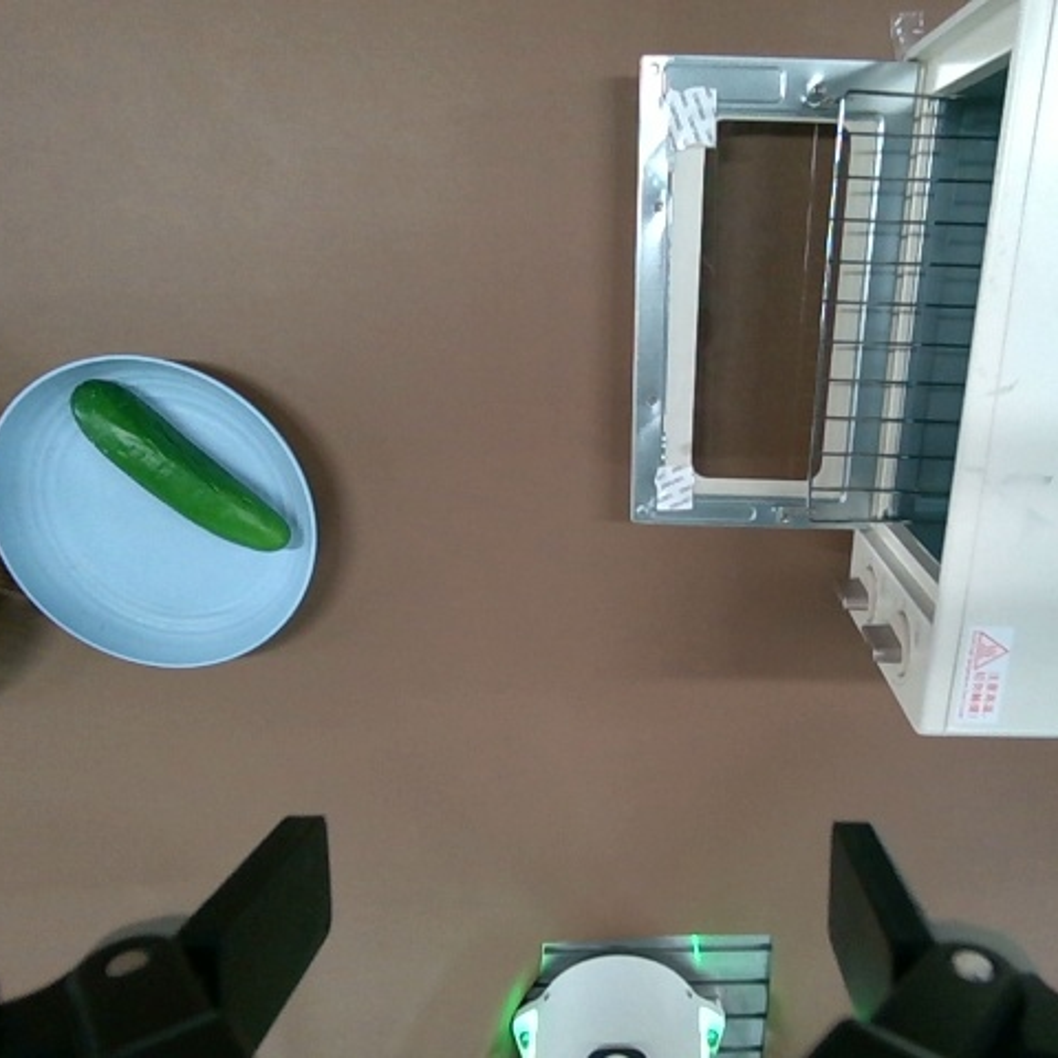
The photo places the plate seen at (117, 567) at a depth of 0.613 metres.
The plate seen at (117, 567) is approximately 0.227 metres in width.
